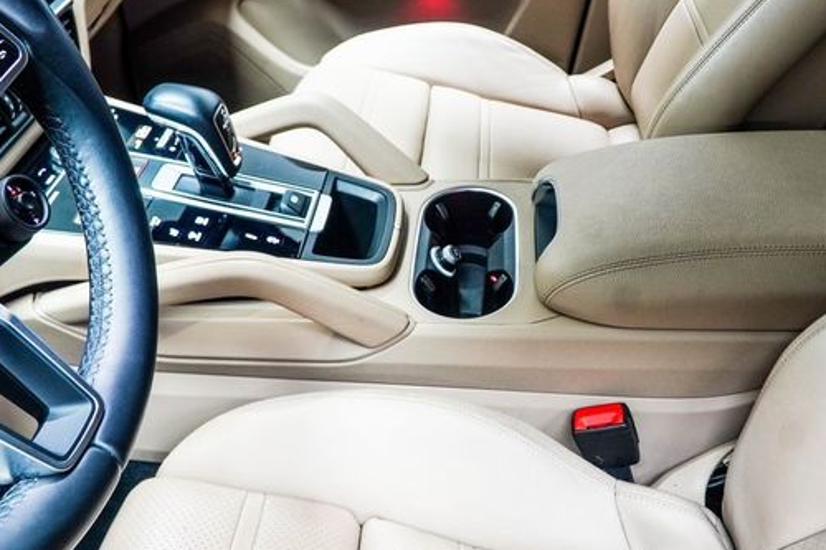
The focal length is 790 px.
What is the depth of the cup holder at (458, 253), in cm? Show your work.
Endpoints: (464, 188), (464, 319)
Physical size: about 12.0 cm
Size in the image = 319 - 188 = 131 px
Depth = focal length * physical size / size in the image = 790 * 12.0 / 131 = 72.4 cm
